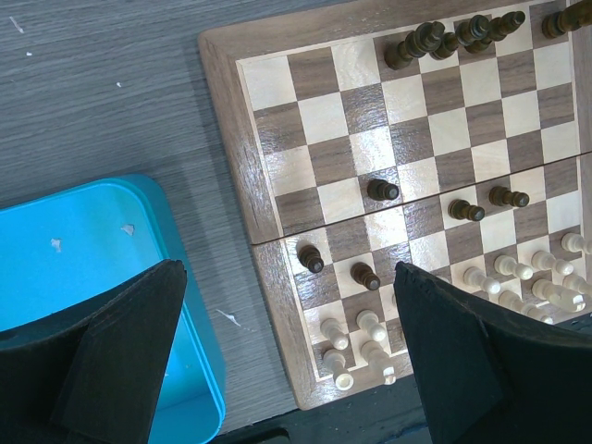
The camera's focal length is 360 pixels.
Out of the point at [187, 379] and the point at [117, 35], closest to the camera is the point at [117, 35].
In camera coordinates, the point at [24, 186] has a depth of 24.5 centimeters.
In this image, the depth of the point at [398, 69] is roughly 25.1 centimeters.
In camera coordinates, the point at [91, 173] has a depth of 25.1 centimeters.
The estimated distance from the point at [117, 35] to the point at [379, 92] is 18.1 centimeters.
